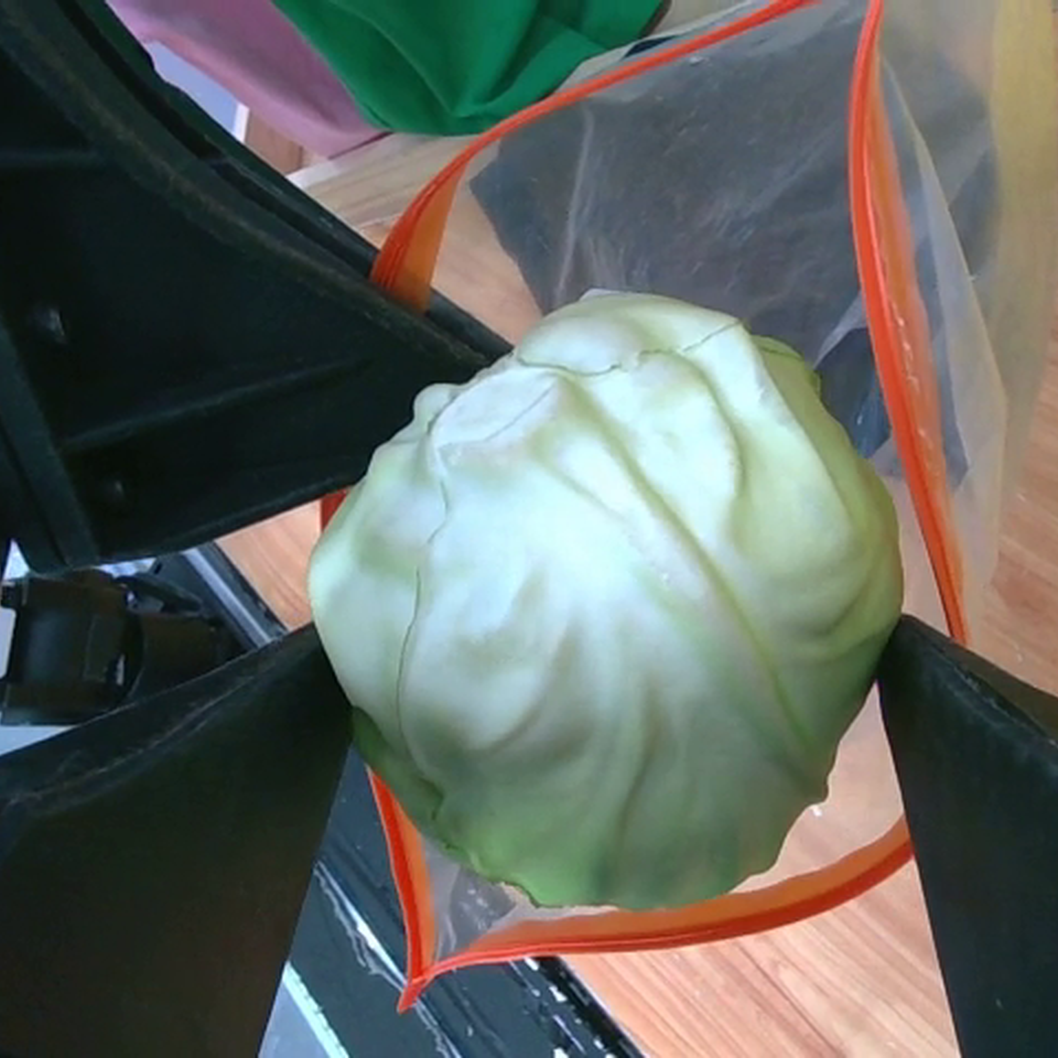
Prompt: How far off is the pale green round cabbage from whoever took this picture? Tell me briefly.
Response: I'd say 4.1 inches.

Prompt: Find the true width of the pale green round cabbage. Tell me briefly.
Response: I'd say 3.2 inches.

